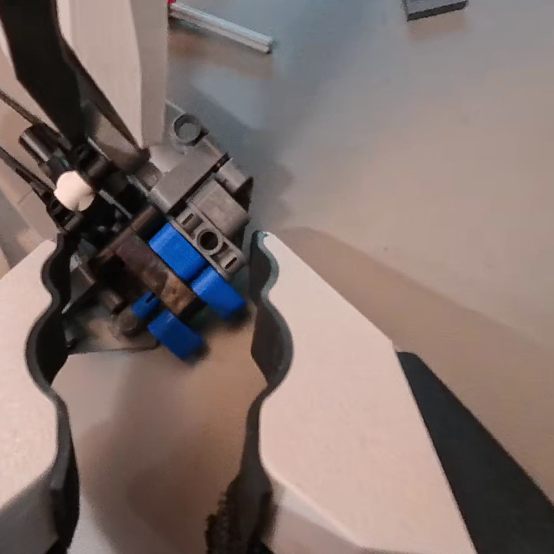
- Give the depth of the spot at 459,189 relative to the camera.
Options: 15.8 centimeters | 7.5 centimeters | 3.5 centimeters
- 15.8 centimeters
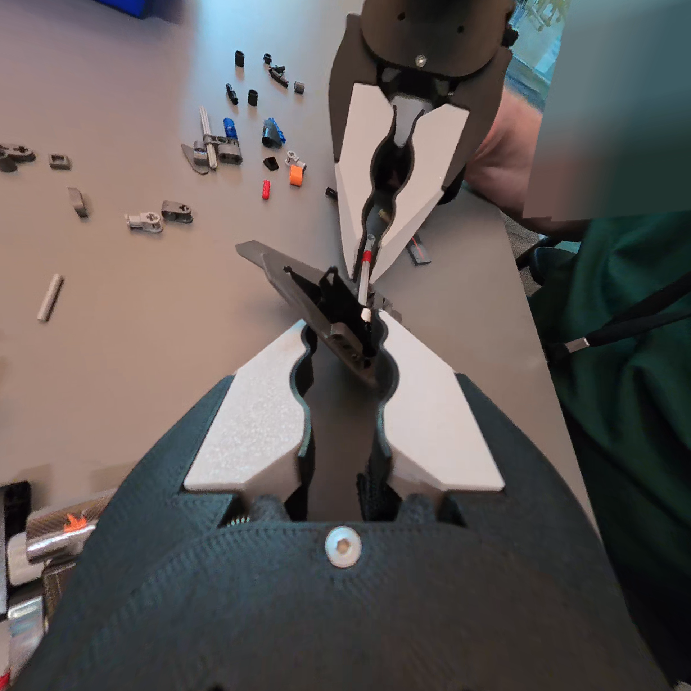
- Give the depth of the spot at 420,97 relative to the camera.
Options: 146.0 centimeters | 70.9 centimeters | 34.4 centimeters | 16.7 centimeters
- 16.7 centimeters
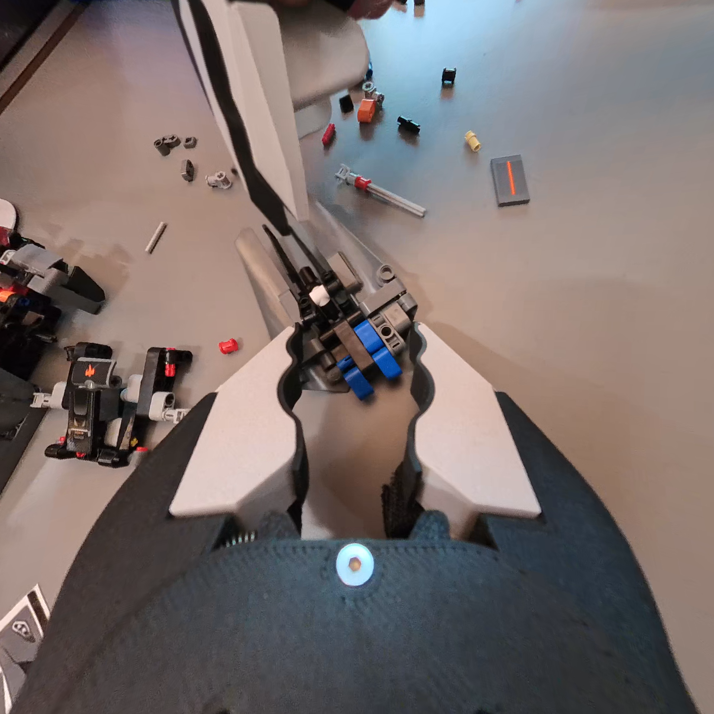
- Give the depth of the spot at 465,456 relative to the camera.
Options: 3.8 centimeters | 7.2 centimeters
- 7.2 centimeters
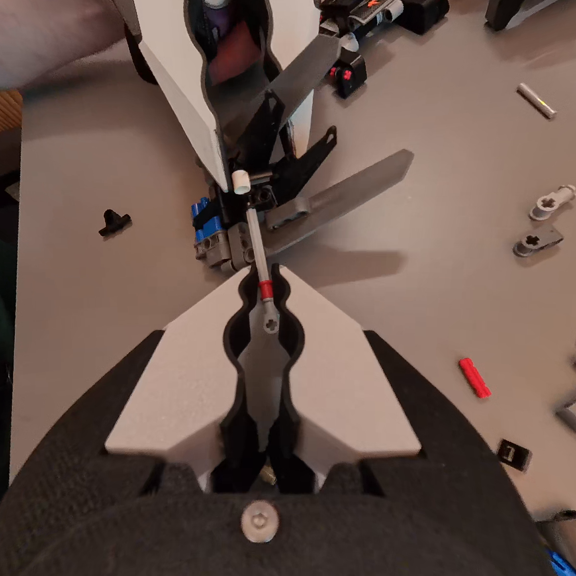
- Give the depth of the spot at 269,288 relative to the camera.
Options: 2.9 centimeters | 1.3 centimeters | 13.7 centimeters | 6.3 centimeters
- 13.7 centimeters
